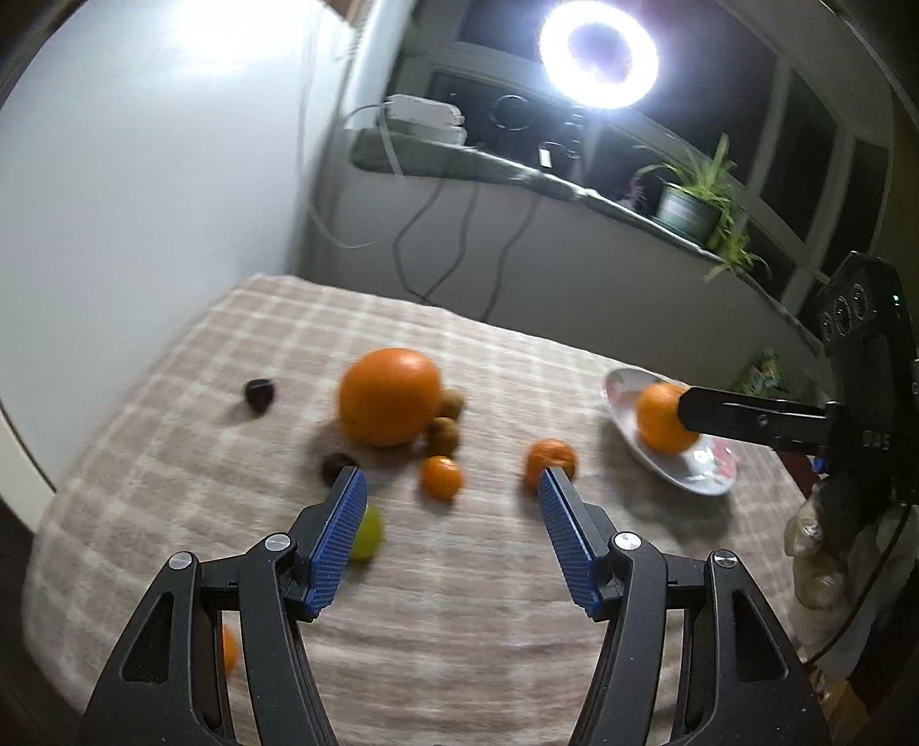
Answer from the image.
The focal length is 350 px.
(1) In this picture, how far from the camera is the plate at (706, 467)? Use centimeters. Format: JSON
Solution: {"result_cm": 29.0}
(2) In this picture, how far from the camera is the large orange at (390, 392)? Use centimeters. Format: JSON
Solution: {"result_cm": 21.3}
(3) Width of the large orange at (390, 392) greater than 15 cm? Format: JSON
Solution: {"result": false}
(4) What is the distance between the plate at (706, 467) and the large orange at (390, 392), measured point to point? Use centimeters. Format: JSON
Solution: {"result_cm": 32.1}
